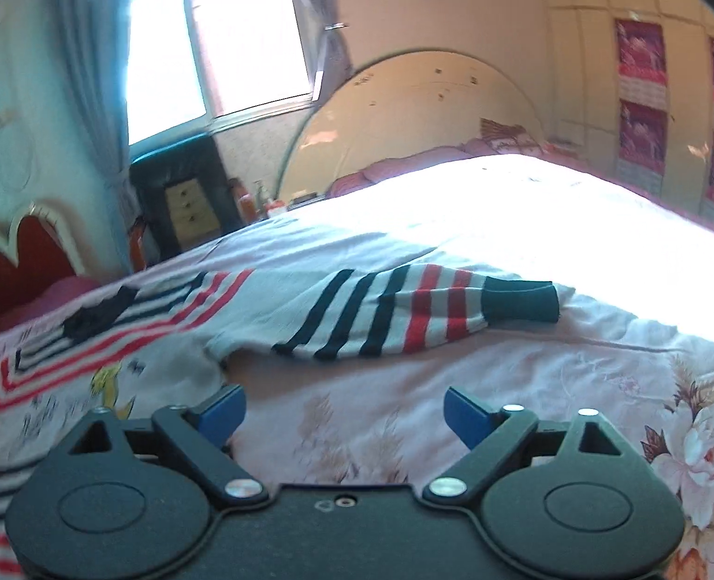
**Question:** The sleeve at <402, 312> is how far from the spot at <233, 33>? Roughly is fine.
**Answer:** 1772 mm.

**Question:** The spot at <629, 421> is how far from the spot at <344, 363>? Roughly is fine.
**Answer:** 262 mm.

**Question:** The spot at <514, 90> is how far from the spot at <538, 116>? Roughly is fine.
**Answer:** 328 mm.

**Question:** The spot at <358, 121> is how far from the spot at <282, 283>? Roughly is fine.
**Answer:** 1572 mm.

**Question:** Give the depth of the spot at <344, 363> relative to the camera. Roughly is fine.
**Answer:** 313 mm.

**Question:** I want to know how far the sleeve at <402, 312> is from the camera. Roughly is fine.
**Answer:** 342 mm.

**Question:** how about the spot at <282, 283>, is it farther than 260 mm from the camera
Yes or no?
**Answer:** Yes.

